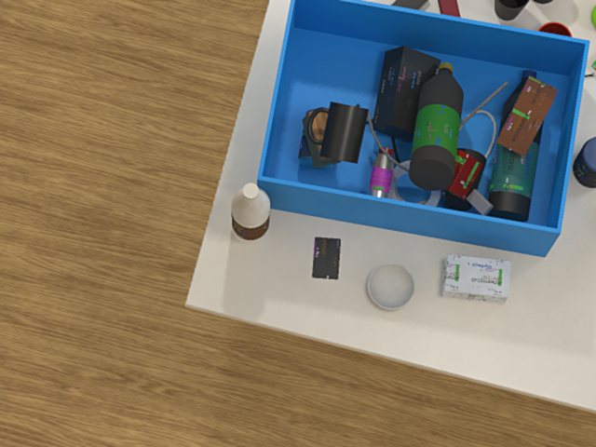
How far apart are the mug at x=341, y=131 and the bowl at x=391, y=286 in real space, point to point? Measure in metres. about 0.36 meters
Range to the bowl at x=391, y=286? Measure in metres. about 4.25 meters
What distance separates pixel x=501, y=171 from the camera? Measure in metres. about 4.23 meters
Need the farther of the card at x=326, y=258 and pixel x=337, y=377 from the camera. pixel x=337, y=377
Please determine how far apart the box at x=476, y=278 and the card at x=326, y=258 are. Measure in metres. about 0.31 meters
